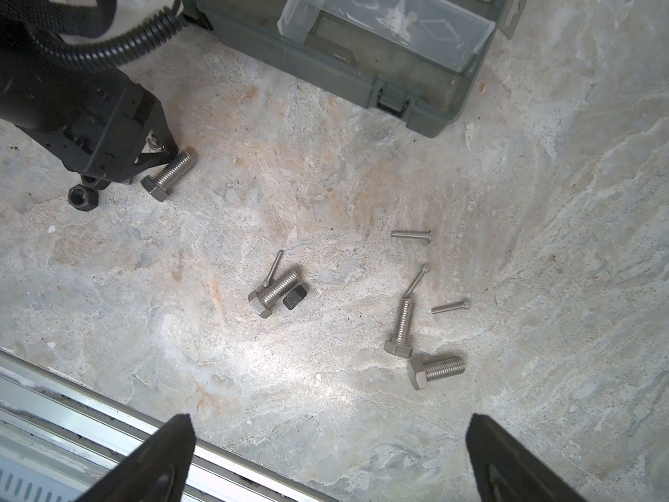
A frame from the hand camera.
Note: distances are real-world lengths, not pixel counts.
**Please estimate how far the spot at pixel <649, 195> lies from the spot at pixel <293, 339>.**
35.8 centimeters

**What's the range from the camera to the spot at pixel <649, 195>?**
27.1 centimeters

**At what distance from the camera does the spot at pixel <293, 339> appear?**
27.4 centimeters

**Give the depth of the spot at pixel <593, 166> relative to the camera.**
27.3 centimeters

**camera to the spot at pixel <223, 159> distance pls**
28.2 centimeters

